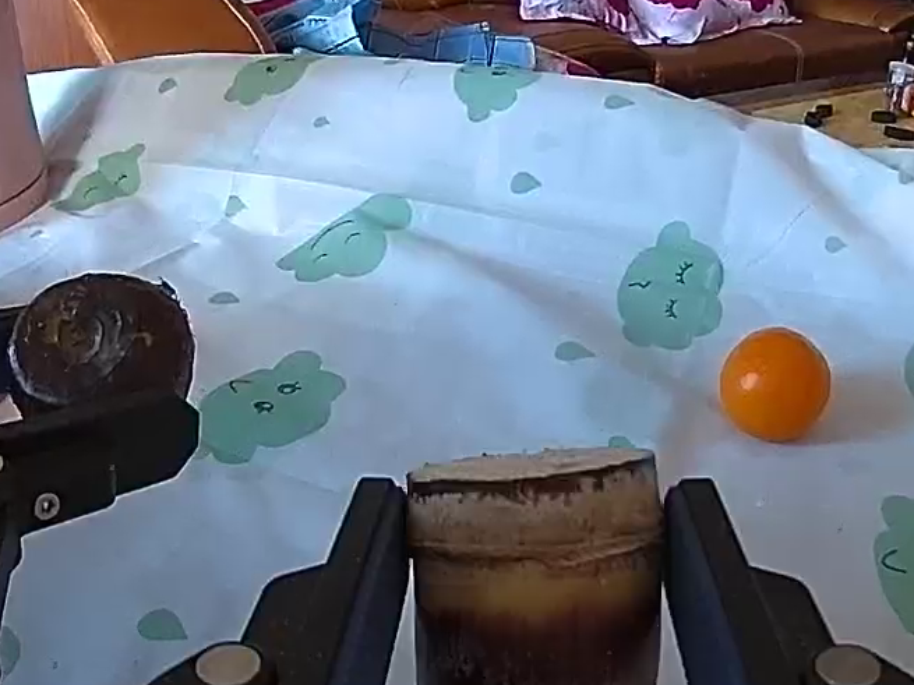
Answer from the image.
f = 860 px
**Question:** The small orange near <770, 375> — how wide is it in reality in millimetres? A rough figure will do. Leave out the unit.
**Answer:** 36

